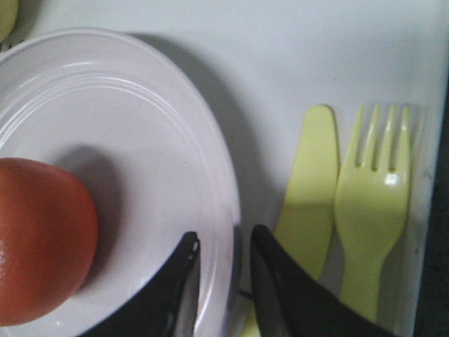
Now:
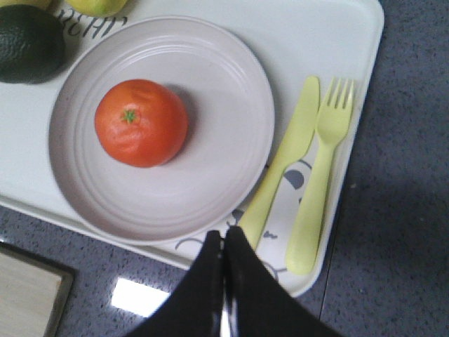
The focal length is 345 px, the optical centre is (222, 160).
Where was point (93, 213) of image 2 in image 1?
out of view
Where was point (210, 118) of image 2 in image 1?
[145, 202]
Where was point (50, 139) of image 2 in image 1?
out of view
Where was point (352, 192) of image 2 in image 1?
out of view
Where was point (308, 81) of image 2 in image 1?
[310, 116]
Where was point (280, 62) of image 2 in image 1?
[255, 84]
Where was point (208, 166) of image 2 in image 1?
hidden
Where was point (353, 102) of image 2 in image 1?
[412, 154]
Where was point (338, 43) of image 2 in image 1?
[364, 32]
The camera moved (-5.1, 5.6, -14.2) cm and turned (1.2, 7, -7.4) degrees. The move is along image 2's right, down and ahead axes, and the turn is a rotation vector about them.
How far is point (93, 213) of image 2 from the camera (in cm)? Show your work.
Same point in image 1: out of view, so can't triangulate
Estimated depth ≈ 29.0 cm
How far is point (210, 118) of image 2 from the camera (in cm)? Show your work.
Same point in image 1: (145, 202)
Lens distortion: small
With the camera's turn undone = (145, 202) rotated by (-1.2, -7, 7.4) degrees = (94, 198)
Disparity in x = 94 - 210 = -116 px
Pixels from centre = 94 - 222 = -128 px
Depth = (focal length × move right - pixels from centre × move ahead) / disparity = (345 × (-5.1) - (-128) × (-14.2)) / (-116) = (-1759.5 - 1817.6) / (-116) = -3577.1 / (-116) = 30.8 cm
